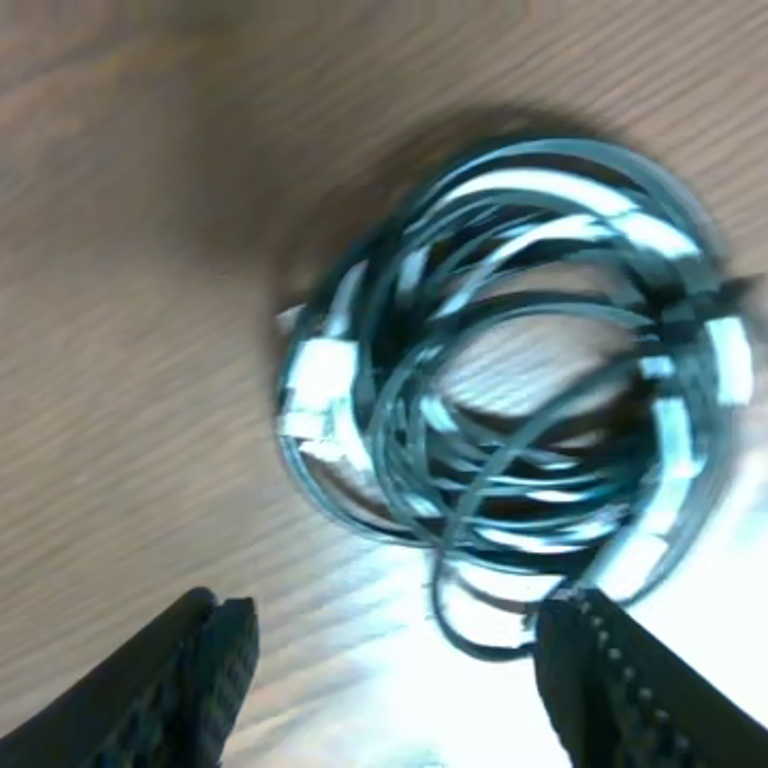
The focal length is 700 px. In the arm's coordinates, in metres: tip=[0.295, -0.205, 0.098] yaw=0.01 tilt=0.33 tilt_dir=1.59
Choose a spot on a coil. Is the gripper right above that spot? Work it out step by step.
Coil: pixel (508, 385)
Where the gripper would land: (393, 463)
Error right in the image ≈ 0.032 m
Error up in the image ≈ 0.021 m
Image right, in the arm's axes = (cos(yaw), sin(yaw)) = (cos(0.01), sin(0.01)) = (1.000, 0.010)
Image up, in the arm's axes = (-sin(yaw), cos(yaw)) = (-0.010, 1.000)
Move = error right × image right + error up × image up = 0.032 × (1.000, 0.010) + 0.021 × (-0.010, 1.000) = (0.032, 0.021) m
Target = tip + move = (0.295, -0.205) + (0.032, 0.021) = (0.327, -0.184) m
Length of the move = √(0.032² + 0.021²) = 0.038 m
Lined up (within 0.02 m)? 0.038 ≥ 0.02, so no
